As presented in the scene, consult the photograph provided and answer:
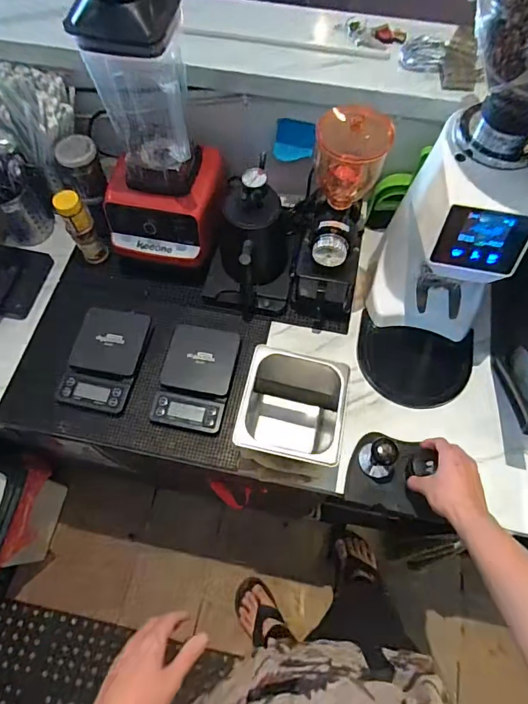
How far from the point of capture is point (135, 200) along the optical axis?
0.761 metres

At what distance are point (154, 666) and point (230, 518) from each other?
0.873 meters

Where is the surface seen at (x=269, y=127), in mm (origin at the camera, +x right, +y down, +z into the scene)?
(10, -410, 798)

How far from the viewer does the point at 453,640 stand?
124.2 centimetres

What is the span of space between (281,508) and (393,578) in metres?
0.367

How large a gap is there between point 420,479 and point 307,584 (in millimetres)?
831

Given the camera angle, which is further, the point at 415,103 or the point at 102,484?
the point at 102,484

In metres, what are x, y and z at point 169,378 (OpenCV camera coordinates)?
(-0.171, 0.048, 0.786)

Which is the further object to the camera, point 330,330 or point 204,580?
point 204,580

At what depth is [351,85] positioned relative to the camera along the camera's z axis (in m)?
0.710

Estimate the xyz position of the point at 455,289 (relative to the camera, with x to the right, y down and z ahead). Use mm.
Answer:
(323, -105, 735)

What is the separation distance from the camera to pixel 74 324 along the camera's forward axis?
84.1 cm

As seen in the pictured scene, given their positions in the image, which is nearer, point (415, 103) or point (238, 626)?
point (415, 103)

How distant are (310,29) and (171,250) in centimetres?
43.1

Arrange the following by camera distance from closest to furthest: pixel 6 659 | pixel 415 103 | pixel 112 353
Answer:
1. pixel 415 103
2. pixel 112 353
3. pixel 6 659

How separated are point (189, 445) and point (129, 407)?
0.128 metres

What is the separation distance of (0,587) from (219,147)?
1383 millimetres

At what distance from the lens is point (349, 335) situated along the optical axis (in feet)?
2.750

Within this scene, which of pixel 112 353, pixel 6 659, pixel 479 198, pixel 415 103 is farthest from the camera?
pixel 6 659

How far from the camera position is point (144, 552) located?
138.0 cm

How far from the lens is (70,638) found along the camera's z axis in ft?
4.226

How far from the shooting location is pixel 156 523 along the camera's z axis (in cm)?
139.8

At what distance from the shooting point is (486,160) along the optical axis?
1.861ft
